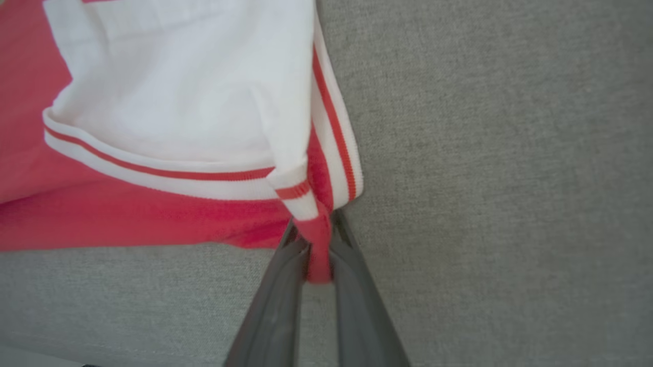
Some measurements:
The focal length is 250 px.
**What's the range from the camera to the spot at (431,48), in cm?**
9.9cm.

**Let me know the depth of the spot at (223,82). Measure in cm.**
10.7cm.

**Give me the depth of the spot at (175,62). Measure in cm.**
11.4cm.

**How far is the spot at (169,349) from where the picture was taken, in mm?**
128mm.

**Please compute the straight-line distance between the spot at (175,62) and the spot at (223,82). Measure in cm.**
2.9cm.

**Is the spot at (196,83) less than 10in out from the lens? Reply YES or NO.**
YES.

